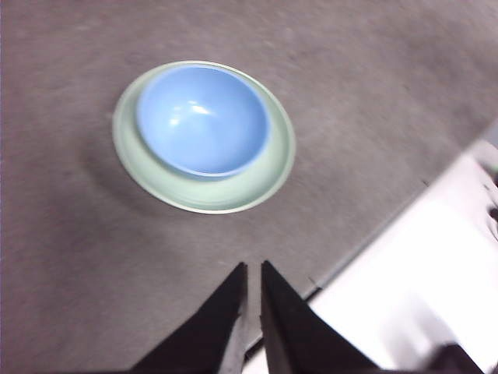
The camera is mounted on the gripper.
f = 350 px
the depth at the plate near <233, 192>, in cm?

39.9 cm.

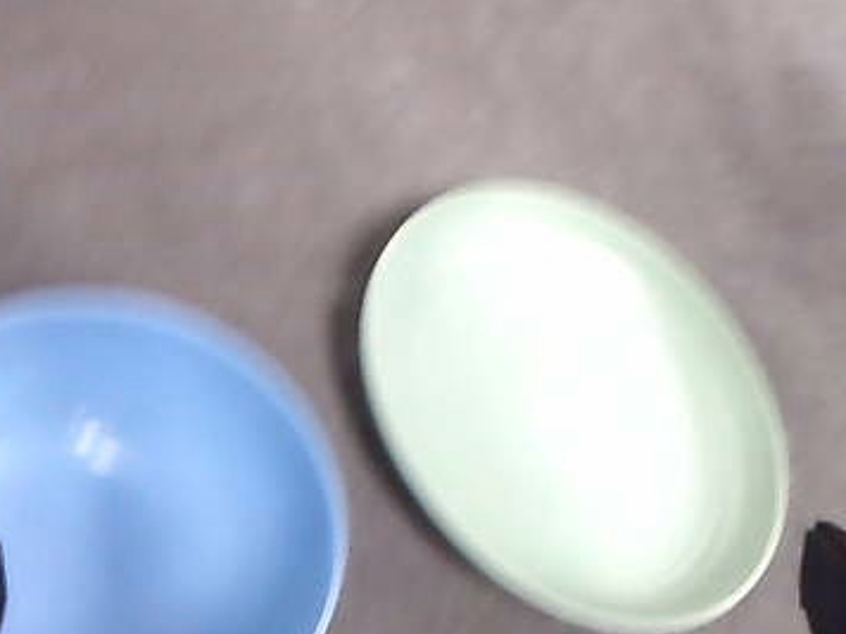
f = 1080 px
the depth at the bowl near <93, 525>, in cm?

33.8 cm.

